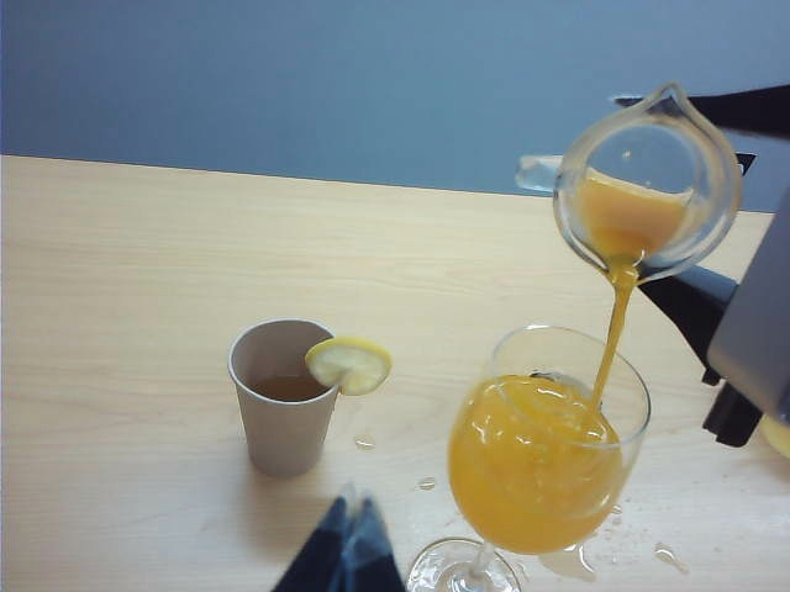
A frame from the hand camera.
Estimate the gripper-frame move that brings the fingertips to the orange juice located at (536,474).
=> 6.3 cm right / 10.1 cm down / 10.8 cm forward
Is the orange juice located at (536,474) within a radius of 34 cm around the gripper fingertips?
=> yes
